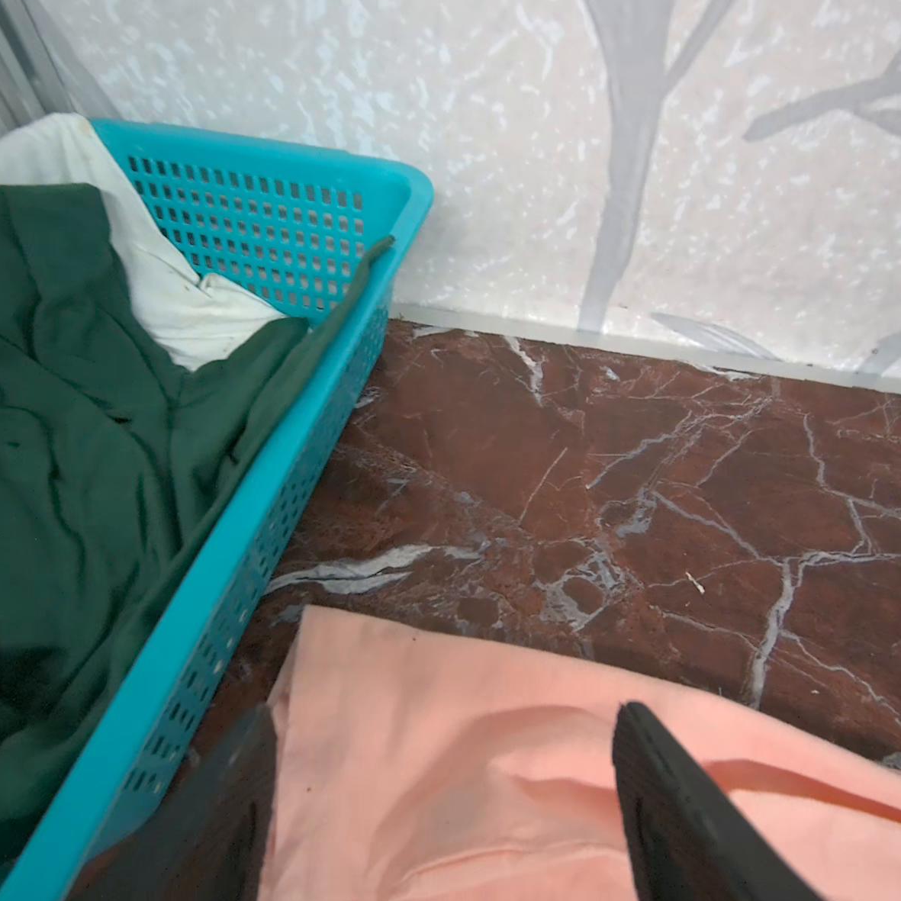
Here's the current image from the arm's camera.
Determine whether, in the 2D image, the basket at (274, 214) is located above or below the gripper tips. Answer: above
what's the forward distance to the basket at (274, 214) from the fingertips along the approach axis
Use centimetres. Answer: 30.3cm
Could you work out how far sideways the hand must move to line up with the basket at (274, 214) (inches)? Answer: 4.3in to the left
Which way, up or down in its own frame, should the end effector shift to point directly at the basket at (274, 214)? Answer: up
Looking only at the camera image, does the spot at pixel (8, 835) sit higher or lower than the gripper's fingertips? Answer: lower
